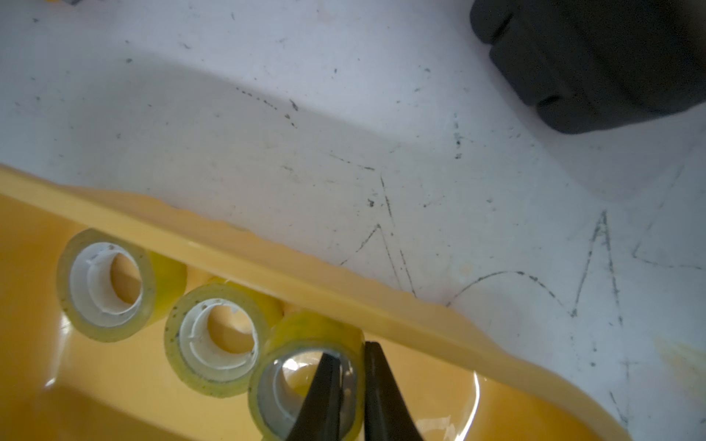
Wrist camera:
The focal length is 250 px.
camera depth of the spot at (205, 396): 13.2 centimeters.
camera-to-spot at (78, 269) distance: 11.2 centimeters.
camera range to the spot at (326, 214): 12.4 centimeters.
